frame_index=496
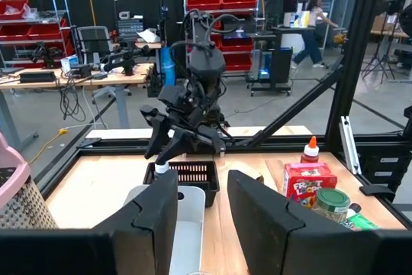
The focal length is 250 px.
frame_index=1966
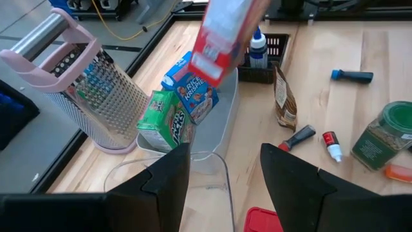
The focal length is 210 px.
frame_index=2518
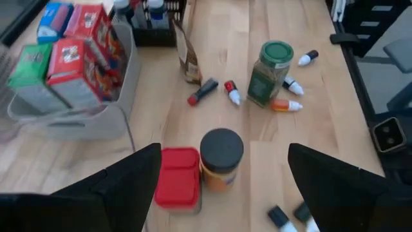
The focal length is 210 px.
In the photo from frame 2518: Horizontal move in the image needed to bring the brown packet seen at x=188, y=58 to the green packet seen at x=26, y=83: left.
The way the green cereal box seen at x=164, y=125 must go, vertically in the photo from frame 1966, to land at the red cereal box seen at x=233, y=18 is up.
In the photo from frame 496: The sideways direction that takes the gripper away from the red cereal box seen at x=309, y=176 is left.
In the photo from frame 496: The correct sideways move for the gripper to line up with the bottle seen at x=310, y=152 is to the right.
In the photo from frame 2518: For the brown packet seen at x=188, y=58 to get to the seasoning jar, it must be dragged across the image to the right.
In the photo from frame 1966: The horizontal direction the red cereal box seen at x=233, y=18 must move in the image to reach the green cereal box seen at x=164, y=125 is left.
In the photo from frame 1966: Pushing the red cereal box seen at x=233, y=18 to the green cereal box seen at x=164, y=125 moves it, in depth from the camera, farther
